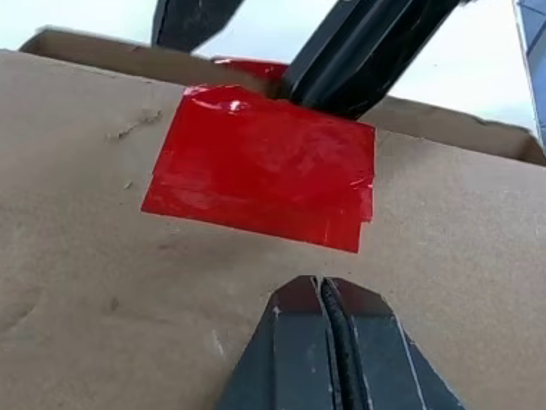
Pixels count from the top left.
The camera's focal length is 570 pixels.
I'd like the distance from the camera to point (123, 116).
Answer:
The camera is 13.2 cm from point (123, 116).
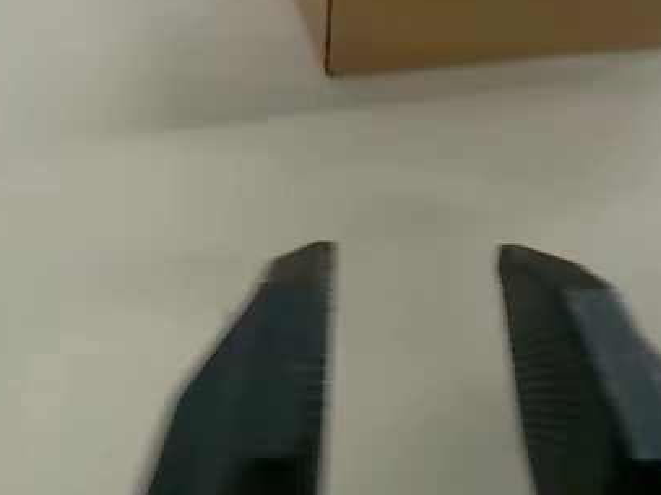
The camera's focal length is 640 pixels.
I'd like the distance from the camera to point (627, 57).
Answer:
The camera is 20.4 cm from point (627, 57).
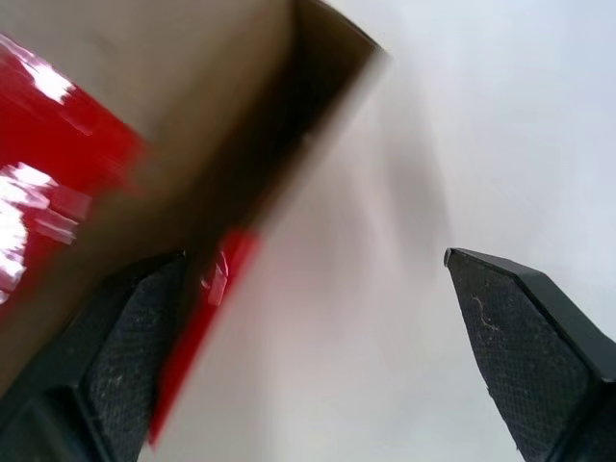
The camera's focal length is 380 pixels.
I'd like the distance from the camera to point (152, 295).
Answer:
The camera is 7.4 cm from point (152, 295).
